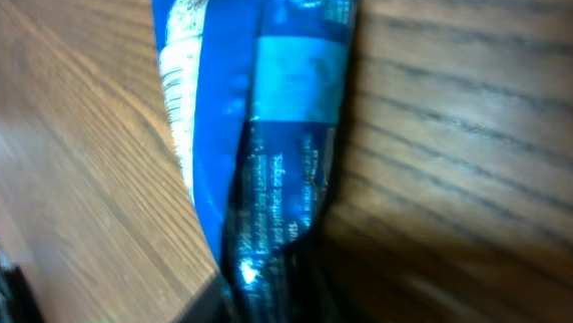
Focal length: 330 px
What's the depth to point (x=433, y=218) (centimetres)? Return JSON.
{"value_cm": 7.8}
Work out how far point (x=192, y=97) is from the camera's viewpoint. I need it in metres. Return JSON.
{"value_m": 0.077}
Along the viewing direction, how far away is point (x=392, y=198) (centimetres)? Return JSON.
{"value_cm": 8.3}
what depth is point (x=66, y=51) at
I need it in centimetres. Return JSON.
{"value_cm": 19.3}
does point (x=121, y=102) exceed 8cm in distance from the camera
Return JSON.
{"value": true}
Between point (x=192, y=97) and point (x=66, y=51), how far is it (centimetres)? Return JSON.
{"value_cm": 17.1}
